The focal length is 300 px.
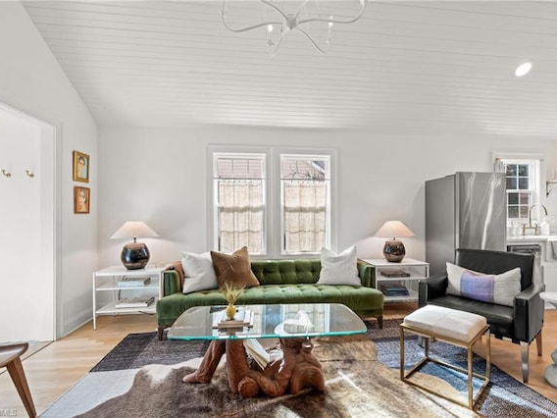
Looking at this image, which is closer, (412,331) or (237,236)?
(412,331)

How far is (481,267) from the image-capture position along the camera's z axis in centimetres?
290

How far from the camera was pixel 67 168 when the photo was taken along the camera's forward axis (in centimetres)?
331

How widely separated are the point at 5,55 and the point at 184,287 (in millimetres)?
2504

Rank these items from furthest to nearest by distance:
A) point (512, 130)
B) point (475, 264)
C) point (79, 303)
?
point (512, 130) > point (79, 303) > point (475, 264)

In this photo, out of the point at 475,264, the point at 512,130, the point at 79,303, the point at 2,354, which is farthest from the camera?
the point at 512,130

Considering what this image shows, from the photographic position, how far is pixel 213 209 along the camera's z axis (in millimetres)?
4122

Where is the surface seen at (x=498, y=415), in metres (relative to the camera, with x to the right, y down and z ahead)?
(1.36, 1.28, 1.82)

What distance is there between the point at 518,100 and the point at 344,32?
8.56 feet

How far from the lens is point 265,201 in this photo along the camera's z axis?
4.20 metres

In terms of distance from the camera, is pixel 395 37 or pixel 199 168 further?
pixel 199 168

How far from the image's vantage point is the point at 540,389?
209cm

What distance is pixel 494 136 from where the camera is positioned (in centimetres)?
445

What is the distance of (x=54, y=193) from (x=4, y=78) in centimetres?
108

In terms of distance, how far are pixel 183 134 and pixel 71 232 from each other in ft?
5.73

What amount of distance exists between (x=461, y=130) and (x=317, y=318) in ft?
12.1

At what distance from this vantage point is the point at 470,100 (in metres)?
3.78

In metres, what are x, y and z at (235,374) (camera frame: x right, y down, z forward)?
(-0.29, 1.13, 2.07)

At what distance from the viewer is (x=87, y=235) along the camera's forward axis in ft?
12.1

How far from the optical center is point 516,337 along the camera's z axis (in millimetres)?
2237

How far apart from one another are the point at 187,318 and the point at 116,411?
67cm

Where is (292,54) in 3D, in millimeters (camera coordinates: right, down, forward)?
(150, -1596, 3120)

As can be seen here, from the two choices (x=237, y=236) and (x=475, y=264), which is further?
(x=237, y=236)
